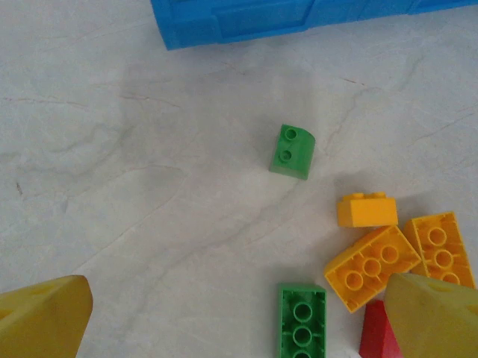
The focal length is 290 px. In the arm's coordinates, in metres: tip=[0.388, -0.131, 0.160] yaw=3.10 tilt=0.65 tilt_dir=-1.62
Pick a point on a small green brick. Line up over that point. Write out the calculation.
Small green brick: pixel (292, 151)
Going straight down, the gripper lands at: (235, 259)
Gap right in the picture ≈ 0.041 m
Gap up in the picture ≈ 0.077 m
Picture right, in the arm's axes = (cos(yaw), sin(yaw)) = (cos(3.10), sin(3.10)) = (-0.999, 0.042)
Picture up, in the arm's axes = (-sin(yaw), cos(yaw)) = (-0.042, -0.999)
Move = gap right · picture right + gap up · picture up = 0.041 · (-0.999, 0.042) + 0.077 · (-0.042, -0.999) = (-0.044, -0.075) m
Goal = tip + move = (0.388, -0.131) + (-0.044, -0.075) = (0.344, -0.206) m
Distance to move = √((-0.044)² + (-0.075)²) = 0.087 m
Already lined up (within 0.02 m)? 0.087 ≥ 0.02, so no
